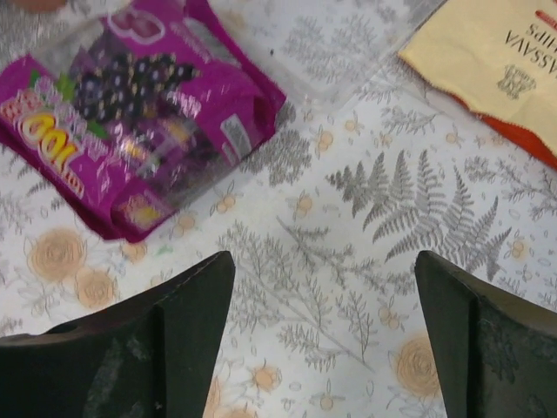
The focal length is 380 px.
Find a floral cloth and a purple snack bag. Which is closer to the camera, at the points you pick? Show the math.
Floral cloth: at (383, 180), depth ≈ 31.5 cm
Purple snack bag: at (137, 108), depth ≈ 23.4 cm
Depths: 23.4 < 31.5
Closer to the camera: purple snack bag
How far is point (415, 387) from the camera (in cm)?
27.8
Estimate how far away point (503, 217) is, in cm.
31.4
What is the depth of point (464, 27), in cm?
33.0
